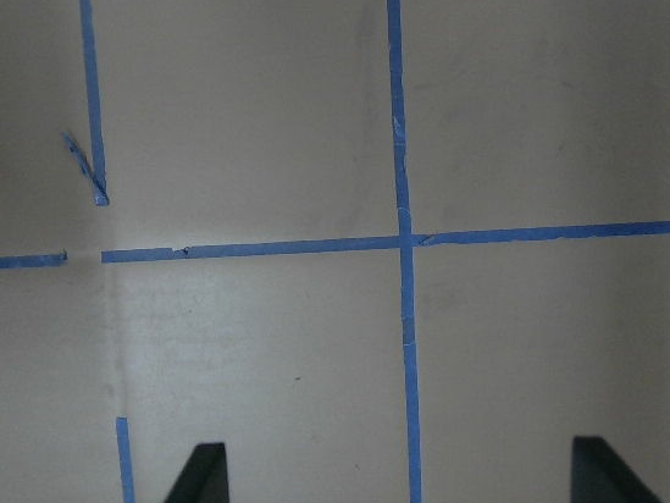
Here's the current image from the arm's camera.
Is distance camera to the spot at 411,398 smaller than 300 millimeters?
no

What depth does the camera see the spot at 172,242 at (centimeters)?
approximately 46.8 centimeters

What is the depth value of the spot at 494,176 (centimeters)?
approximately 44.3 centimeters

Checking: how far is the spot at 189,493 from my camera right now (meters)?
approximately 0.121 meters

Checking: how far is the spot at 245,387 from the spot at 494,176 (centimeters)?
approximately 26.7 centimeters

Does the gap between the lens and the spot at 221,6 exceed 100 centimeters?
no

